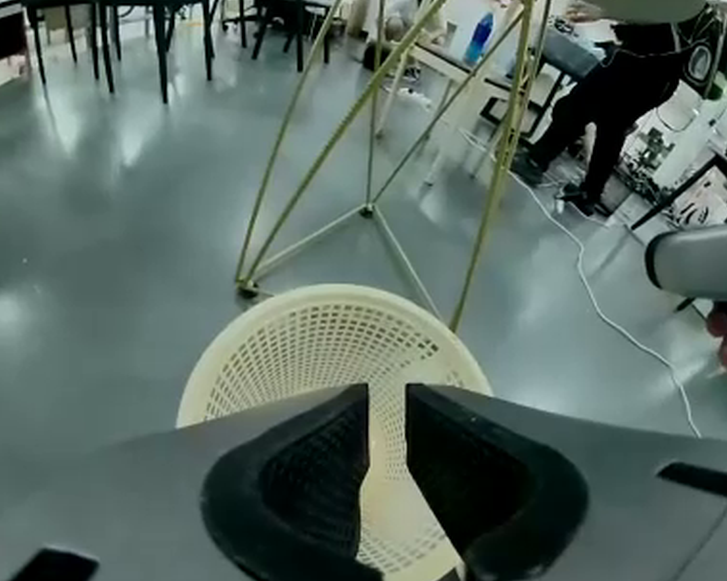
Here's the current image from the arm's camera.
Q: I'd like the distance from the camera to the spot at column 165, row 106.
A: 92.7 centimeters
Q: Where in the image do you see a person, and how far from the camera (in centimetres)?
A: column 616, row 94, 92.6 centimeters
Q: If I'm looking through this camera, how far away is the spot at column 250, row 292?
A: 58.3 centimeters
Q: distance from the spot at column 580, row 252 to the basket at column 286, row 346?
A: 131.3 centimeters
